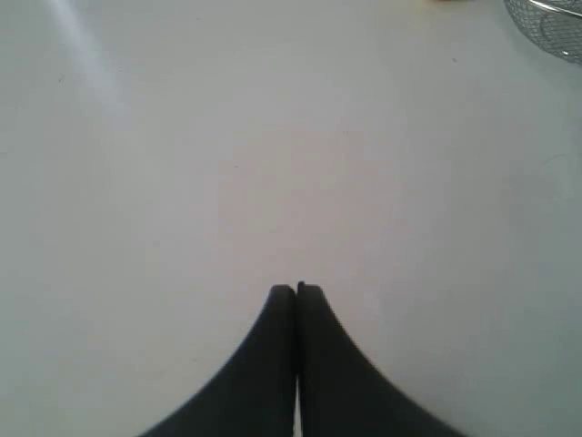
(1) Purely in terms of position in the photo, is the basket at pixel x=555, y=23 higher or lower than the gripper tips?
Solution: higher
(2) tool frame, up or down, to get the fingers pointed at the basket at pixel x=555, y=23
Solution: up
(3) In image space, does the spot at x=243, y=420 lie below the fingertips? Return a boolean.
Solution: true
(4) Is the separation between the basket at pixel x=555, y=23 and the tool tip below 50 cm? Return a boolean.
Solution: true
